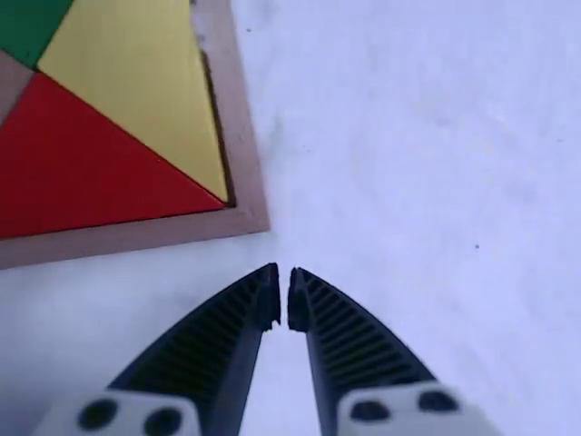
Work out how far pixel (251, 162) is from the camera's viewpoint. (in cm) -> 14 centimetres
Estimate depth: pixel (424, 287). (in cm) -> 15 centimetres
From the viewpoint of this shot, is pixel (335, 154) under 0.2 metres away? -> yep
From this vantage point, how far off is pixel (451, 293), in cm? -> 15 centimetres
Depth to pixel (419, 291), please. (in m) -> 0.15 metres
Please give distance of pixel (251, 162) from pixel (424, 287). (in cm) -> 8 centimetres
